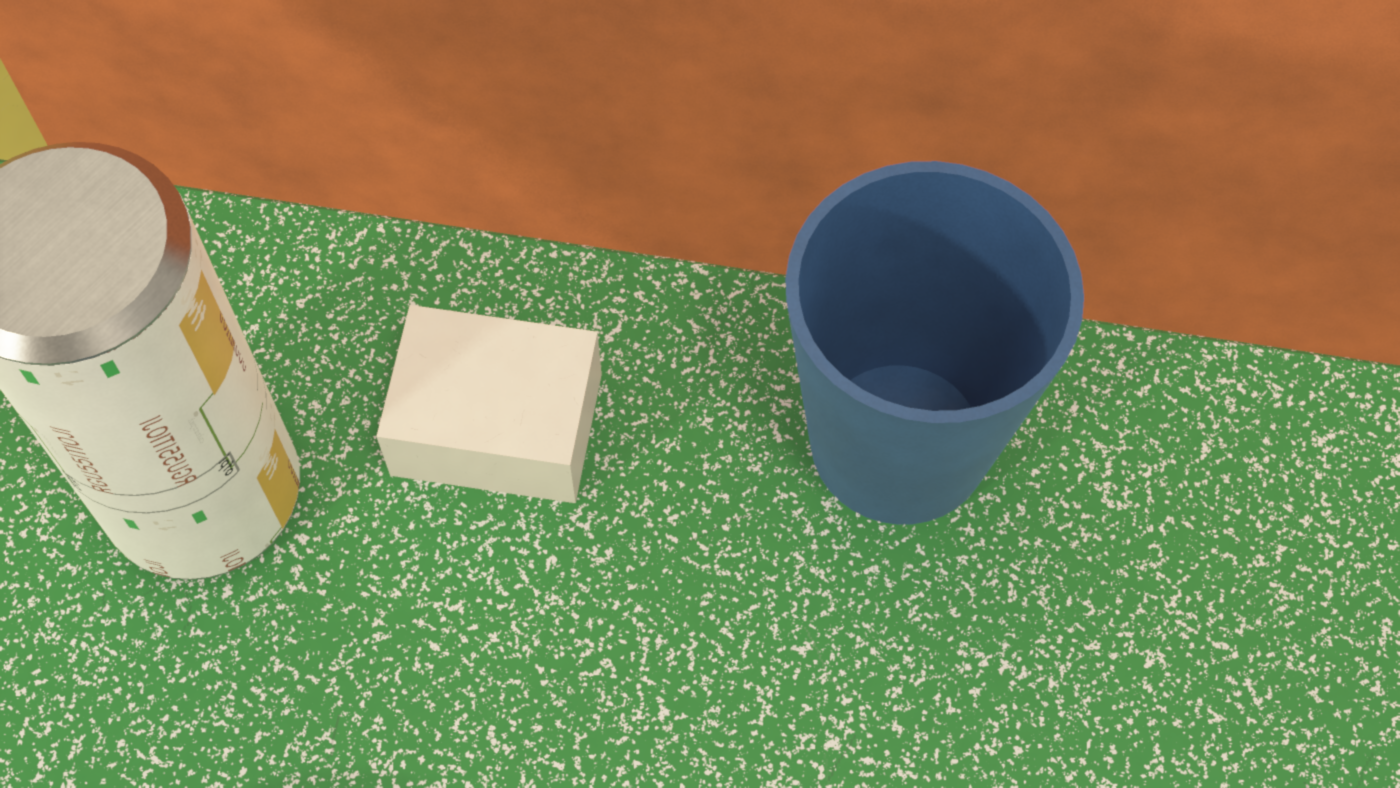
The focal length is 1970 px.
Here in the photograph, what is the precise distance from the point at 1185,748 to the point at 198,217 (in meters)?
0.308

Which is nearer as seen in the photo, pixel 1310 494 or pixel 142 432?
pixel 142 432

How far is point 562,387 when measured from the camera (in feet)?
1.684

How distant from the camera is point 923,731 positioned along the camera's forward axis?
0.500 metres

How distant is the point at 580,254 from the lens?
560mm

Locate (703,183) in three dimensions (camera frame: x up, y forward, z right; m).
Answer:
(0.098, 0.916, 0.002)

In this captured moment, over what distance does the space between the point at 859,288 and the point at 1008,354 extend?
4.1cm

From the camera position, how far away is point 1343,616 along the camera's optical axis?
51.3 centimetres

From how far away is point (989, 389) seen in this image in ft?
1.706

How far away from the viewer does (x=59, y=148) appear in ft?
1.367

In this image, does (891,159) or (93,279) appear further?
(891,159)

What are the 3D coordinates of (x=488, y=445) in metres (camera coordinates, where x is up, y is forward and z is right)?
(-0.013, 0.506, -0.054)

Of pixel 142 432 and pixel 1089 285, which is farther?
pixel 1089 285

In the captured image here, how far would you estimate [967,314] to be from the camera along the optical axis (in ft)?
1.676

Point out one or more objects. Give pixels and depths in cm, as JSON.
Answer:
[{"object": "cup", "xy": [925, 331], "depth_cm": 52.5}, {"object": "block", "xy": [491, 403], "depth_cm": 51.1}]

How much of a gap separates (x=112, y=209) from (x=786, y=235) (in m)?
0.561

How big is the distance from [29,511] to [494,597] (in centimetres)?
12.7

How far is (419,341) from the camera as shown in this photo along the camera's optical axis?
51.9 cm
